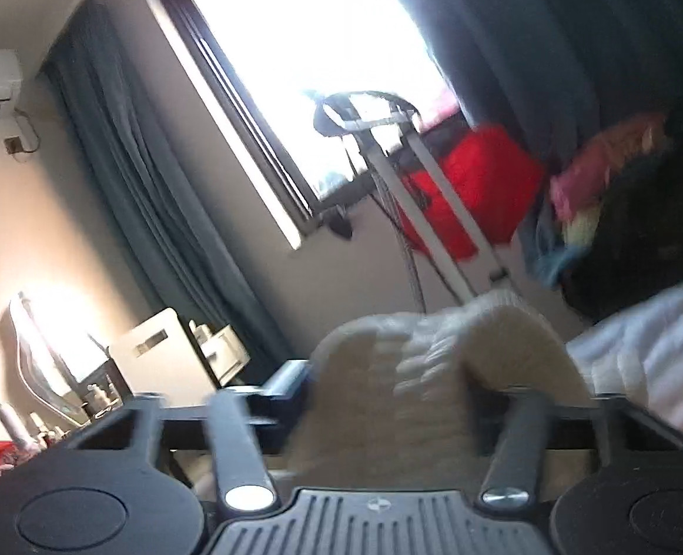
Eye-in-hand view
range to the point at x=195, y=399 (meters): 1.268
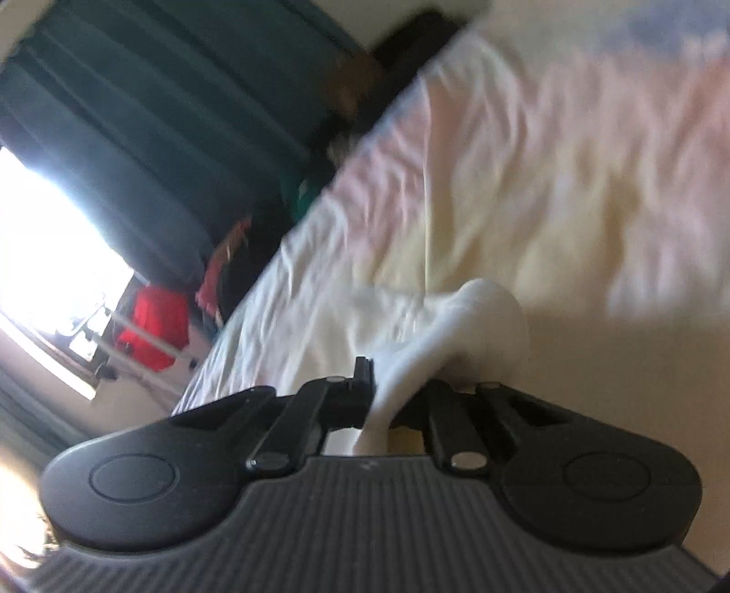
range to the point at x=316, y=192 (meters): 1.030
